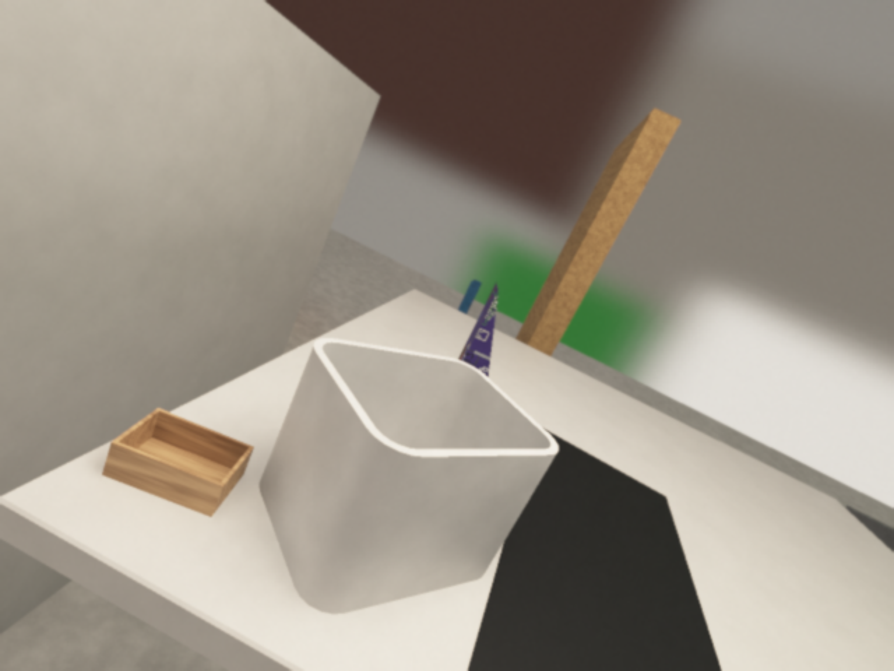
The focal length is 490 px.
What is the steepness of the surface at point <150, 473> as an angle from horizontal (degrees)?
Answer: roughly 90°
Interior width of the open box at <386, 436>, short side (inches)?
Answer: roughly 5.1 in
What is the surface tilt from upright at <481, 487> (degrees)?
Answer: roughly 0°
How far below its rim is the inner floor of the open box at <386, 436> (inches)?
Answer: roughly 4.8 in
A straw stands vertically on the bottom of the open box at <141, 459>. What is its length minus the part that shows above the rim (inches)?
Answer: roughly 1.0 in
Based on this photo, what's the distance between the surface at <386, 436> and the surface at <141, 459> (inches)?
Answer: roughly 7.9 in
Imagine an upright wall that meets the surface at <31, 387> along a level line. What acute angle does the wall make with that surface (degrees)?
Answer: roughly 0°
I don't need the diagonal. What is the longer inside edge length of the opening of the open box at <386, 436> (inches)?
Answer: roughly 6.4 in
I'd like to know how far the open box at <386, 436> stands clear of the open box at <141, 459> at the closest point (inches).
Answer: roughly 0.5 in
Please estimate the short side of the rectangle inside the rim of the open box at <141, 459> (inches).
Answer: roughly 1.9 in
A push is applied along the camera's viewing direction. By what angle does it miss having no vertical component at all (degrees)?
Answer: roughly 16°
